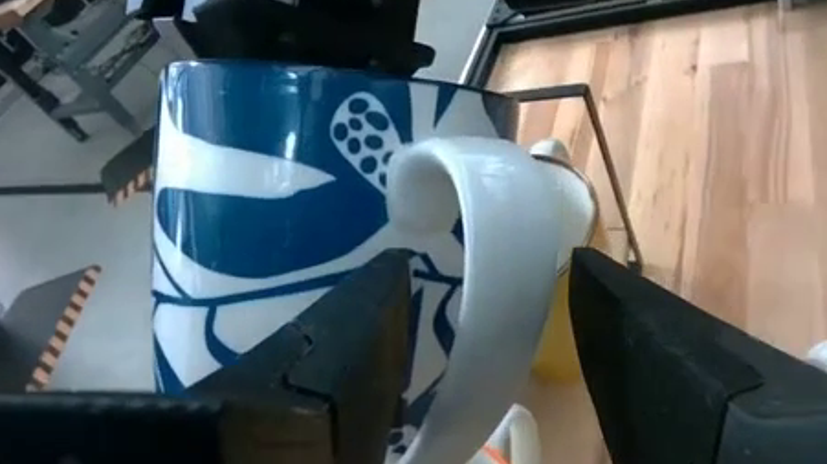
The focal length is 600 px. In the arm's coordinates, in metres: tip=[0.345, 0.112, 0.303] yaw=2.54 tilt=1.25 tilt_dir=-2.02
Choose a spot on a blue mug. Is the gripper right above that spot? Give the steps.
Blue mug: pixel (281, 241)
Where the gripper would land: (495, 276)
Gap right in the image ≈ -0.030 m
Gap up in the image ≈ -0.001 m
Image right, in the arm's axes = (cos(yaw), sin(yaw)) = (cos(2.54), sin(2.54)) = (-0.824, 0.566)
Image up, in the arm's axes = (-sin(yaw), cos(yaw)) = (-0.566, -0.824)
Move = gap right · image right + gap up · image up = -0.030 · (-0.824, 0.566) + (-0.001) · (-0.566, -0.824) = (0.025, -0.016) m
New position = tip + move = (0.345, 0.112) + (0.025, -0.016) = (0.370, 0.096) m
Distance to move = √(0.025² + (-0.016)²) = 0.030 m
Lined up (within 0.02 m)? 0.030 ≥ 0.02, so no
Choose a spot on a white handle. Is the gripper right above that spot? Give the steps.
White handle: pixel (481, 233)
Where the gripper would land: (495, 276)
Gap right in the image ≈ 0.005 m (as if seen from straight overhead; perspective puts the point's pixel left of the landing spot)
Gap up in the image ≈ -0.007 m (as if seen from straight overhead; perspective puts the point's pixel above the landing spot)
Image right, in the arm's axes = (cos(yaw), sin(yaw)) = (cos(2.54), sin(2.54)) = (-0.824, 0.566)
Image up, in the arm's axes = (-sin(yaw), cos(yaw)) = (-0.566, -0.824)
Move = gap right · image right + gap up · image up = 0.005 · (-0.824, 0.566) + (-0.007) · (-0.566, -0.824) = (0.000, 0.009) m
New position = tip + move = (0.345, 0.112) + (0.000, 0.009) = (0.345, 0.121) m
Distance to move = √(0.000² + 0.009²) = 0.009 m
Lined up (within 0.02 m)? 0.009 < 0.02, so yes
